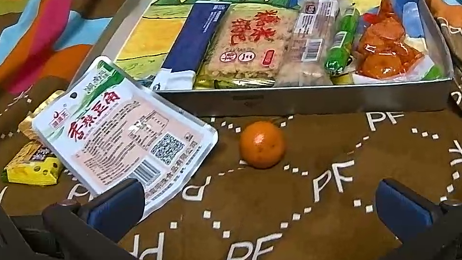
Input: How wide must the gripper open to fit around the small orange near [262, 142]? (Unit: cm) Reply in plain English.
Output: The span of the small orange near [262, 142] from edge to edge is 3.3 cm.
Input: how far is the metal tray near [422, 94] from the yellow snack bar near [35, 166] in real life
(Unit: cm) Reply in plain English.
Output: Going straight from the yellow snack bar near [35, 166] to the metal tray near [422, 94] covers 31.6 cm.
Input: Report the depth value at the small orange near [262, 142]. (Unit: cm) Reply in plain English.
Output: The small orange near [262, 142] is at a depth of 25.5 cm.
